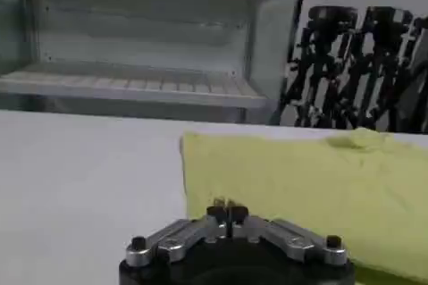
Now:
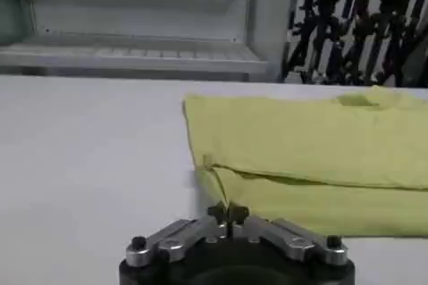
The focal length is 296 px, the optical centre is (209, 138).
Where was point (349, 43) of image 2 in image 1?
[345, 81]
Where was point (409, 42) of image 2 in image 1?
[402, 81]
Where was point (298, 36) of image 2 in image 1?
[296, 71]
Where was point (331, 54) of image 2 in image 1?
[326, 91]
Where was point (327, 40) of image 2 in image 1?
[323, 78]
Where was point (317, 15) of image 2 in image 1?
[314, 53]
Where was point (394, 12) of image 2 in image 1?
[387, 53]
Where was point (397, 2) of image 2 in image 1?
[389, 44]
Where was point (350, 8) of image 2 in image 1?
[345, 49]
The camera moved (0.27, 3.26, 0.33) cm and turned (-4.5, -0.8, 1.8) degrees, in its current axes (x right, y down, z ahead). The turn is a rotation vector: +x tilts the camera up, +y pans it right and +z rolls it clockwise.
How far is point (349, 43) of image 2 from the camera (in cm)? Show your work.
Match in image 1: (345, 81)
Lens distortion: small
Without the rotation = (345, 81) rotated by (4.5, 0.8, -1.8) degrees = (350, 52)
Shift in y = 52 - 43 = 9 px, too small to triangulate
Depth by eye ≈ 116.0 cm
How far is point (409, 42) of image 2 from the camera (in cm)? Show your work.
Match in image 1: (402, 81)
Lens distortion: small
Without the rotation = (402, 81) rotated by (4.5, 0.8, -1.8) degrees = (409, 49)
Shift in y = 49 - 42 = 7 px, too small to triangulate
Depth by eye ≈ 133.6 cm
